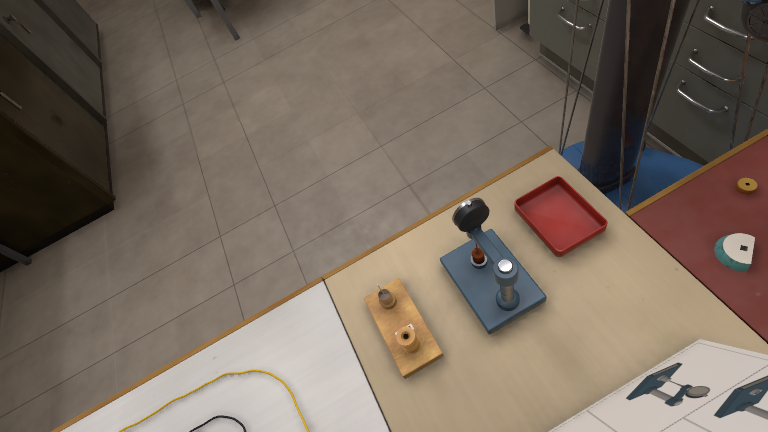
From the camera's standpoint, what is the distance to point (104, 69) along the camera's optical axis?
11.169 feet

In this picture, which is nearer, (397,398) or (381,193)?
(397,398)

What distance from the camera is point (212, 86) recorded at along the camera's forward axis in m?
2.88

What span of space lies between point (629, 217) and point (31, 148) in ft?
8.06

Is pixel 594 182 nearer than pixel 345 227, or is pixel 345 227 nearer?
pixel 594 182

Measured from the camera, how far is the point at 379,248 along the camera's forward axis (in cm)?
91.6

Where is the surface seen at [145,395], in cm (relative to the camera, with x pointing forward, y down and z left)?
(87.2, 36.2, 48.1)

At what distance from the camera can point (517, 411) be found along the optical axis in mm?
686

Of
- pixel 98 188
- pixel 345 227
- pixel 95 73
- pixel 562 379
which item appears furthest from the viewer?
pixel 95 73

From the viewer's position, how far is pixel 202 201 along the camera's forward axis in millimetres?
2306

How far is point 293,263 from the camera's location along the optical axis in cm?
193.6

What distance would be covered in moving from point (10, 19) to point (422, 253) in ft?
9.30

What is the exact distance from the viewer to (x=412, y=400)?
73.5 cm

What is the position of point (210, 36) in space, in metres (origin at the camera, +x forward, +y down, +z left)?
(3.246, -1.346, 1.301)

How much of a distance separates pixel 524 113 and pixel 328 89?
1.13 metres

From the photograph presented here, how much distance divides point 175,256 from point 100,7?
3360 millimetres

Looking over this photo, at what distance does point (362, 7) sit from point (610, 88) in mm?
2244

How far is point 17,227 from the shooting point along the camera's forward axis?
227.1 centimetres

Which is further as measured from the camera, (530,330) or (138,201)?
(138,201)

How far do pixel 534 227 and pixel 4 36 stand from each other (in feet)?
9.65

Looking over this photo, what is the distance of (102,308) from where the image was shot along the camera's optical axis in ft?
6.84

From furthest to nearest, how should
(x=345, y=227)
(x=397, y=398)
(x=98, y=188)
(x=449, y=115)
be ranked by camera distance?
1. (x=98, y=188)
2. (x=449, y=115)
3. (x=345, y=227)
4. (x=397, y=398)

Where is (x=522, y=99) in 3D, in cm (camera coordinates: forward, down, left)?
(210.5, -56.7, -67.4)
